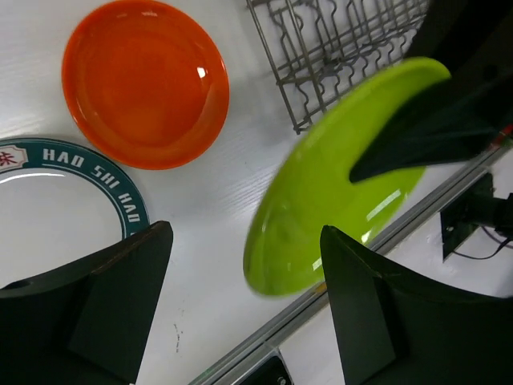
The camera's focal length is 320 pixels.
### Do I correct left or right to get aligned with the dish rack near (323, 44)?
Right, that's it.

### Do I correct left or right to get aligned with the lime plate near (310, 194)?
Right, that's it.

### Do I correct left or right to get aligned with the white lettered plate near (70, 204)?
Left, that's it.

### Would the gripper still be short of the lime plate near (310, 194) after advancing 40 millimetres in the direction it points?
Nope.

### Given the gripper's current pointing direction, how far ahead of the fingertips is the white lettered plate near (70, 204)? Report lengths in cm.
Still 9.6 centimetres.

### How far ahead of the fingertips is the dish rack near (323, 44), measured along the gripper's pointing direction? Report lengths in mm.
Roughly 323 millimetres ahead of the tips.

